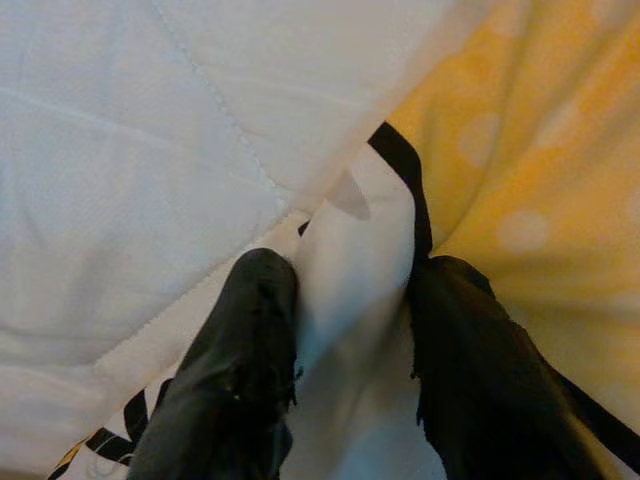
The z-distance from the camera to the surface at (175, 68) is 11 cm.
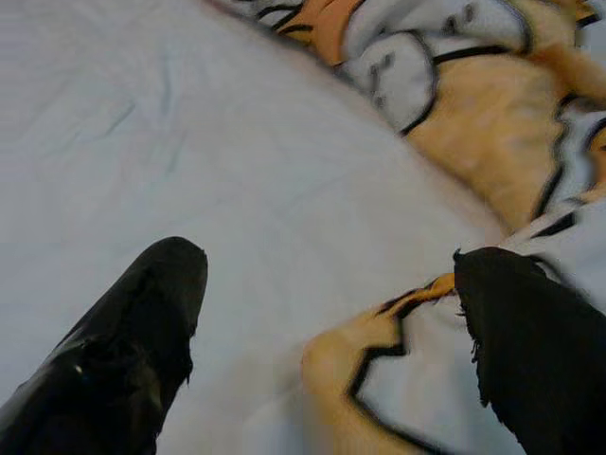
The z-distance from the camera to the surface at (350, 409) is 15 cm.
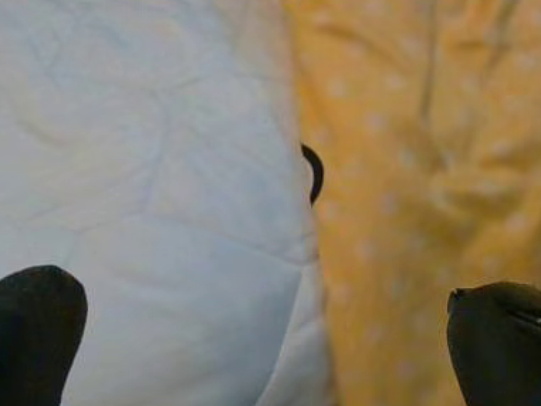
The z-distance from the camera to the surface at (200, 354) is 29 cm.
